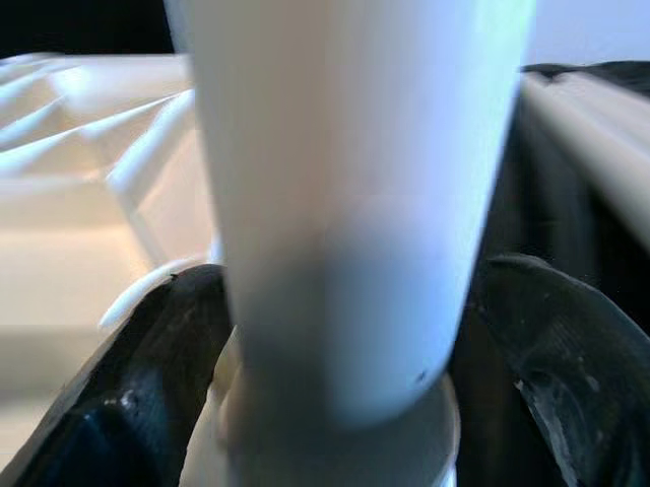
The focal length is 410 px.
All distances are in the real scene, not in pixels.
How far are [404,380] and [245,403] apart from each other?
0.108 ft

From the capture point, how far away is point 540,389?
0.07 metres

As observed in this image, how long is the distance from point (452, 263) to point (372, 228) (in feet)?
0.07

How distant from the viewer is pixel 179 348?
0.07 metres

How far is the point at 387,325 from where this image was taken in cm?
6.0

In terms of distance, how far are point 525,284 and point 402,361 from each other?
0.084 ft

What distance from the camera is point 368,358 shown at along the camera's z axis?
0.06 metres

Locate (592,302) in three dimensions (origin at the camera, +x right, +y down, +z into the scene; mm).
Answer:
(42, 11, 65)

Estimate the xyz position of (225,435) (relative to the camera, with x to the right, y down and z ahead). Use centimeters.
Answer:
(-2.1, 4.2, 8.4)

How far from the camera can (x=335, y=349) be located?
0.06 m

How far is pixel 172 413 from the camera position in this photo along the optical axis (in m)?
0.06

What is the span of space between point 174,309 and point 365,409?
1.41 inches

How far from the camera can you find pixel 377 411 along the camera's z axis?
68mm

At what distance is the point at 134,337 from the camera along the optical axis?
0.06 m

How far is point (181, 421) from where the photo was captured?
0.07 meters

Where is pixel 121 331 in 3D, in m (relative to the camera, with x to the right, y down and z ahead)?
(-0.033, 0.015, 0.065)
